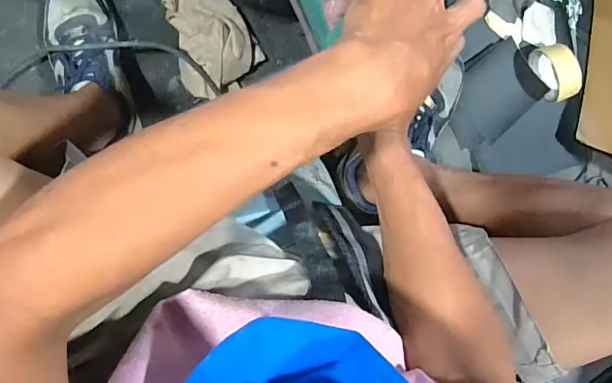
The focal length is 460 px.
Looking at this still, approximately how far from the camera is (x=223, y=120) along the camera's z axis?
0.717ft

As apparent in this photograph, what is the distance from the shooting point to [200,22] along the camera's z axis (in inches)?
21.13

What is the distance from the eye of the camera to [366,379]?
0.219 metres

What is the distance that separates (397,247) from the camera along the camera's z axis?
1.239ft

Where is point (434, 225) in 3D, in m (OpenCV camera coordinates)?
(0.106, 0.026, 0.370)

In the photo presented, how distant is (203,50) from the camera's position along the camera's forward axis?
1.800ft

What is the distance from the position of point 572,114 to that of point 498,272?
18.68 inches

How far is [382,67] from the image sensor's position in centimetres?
25.3

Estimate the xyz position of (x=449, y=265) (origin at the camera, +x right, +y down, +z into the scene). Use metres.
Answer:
(0.115, 0.056, 0.354)

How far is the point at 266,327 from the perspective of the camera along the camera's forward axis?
243mm

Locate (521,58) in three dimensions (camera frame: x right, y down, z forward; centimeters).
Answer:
(34.4, -21.6, 65.7)

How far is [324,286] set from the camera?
34.0 centimetres

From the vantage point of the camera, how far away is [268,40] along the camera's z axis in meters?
0.592
